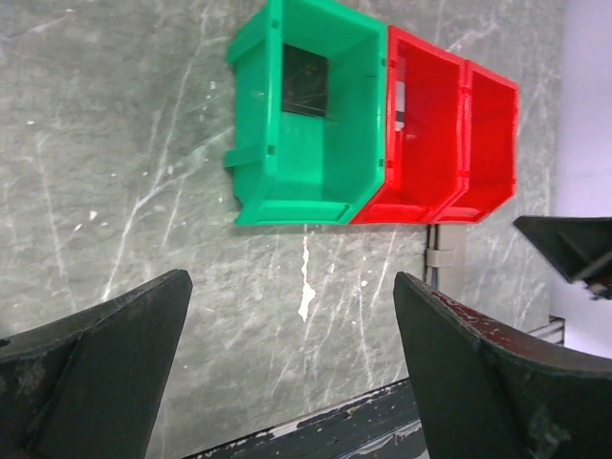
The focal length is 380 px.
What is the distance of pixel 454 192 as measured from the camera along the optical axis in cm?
40.5

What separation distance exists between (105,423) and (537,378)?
0.094 meters

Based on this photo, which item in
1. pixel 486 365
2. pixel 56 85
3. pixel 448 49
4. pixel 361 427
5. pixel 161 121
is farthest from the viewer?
pixel 448 49

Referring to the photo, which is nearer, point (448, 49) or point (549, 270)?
point (448, 49)

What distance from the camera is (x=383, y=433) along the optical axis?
0.471 m

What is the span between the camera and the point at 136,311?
0.105 meters

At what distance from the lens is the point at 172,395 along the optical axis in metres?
0.315

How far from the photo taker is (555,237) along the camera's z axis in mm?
338

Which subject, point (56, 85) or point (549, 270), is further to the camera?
point (549, 270)

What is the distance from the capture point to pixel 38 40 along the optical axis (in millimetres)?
250

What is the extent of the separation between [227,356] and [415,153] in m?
0.308

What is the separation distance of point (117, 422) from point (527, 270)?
2.414 ft

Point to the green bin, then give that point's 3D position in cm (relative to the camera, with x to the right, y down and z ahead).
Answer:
(288, 192), at (-1.7, -3.9, 37.0)

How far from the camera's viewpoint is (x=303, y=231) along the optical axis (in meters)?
0.384

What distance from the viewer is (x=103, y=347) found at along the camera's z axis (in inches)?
3.47

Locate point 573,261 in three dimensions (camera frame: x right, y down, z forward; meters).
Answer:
(0.237, 0.026, 0.327)

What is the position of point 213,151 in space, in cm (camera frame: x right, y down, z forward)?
(-7.9, -7.0, 32.5)

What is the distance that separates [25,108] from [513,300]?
28.06 inches
